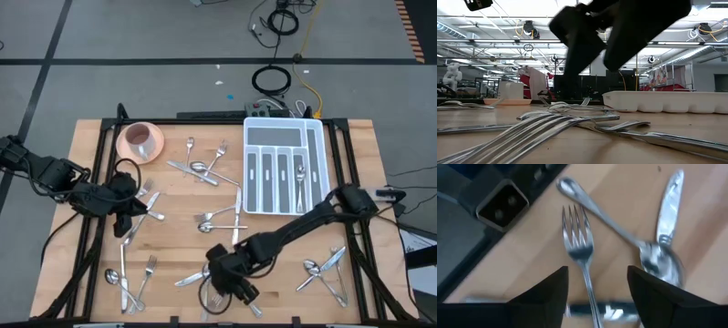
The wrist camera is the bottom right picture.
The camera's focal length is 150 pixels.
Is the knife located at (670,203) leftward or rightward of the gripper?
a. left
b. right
b. right
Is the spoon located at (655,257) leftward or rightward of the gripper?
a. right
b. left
a. right
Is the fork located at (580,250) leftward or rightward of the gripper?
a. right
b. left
b. left
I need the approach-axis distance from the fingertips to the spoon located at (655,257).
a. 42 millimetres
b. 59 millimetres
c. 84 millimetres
a. 42 millimetres
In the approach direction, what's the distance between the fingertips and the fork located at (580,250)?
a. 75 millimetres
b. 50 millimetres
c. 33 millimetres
b. 50 millimetres
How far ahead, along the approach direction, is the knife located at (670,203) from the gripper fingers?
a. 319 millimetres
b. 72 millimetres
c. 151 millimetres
b. 72 millimetres
